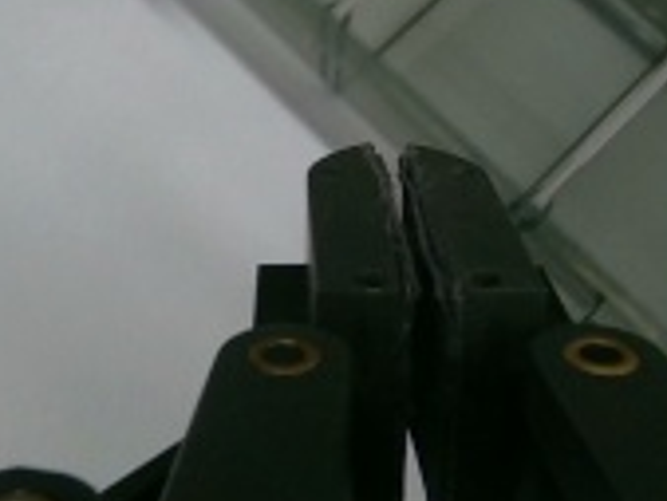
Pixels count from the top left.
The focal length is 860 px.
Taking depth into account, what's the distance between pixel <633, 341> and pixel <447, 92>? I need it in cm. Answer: Around 12.4 cm.
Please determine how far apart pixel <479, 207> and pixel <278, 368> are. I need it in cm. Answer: Straight line: 3.1 cm.
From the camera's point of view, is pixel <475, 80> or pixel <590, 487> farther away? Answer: Pixel <475, 80>.
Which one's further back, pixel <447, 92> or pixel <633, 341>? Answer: Farther: pixel <447, 92>
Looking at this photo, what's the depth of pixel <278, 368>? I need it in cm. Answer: I'd say 6.9 cm.
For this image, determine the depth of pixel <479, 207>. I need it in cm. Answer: Around 9.0 cm.
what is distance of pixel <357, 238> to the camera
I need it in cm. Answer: Roughly 8.5 cm from the viewpoint.
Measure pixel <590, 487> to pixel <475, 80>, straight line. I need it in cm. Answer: ~14.0 cm
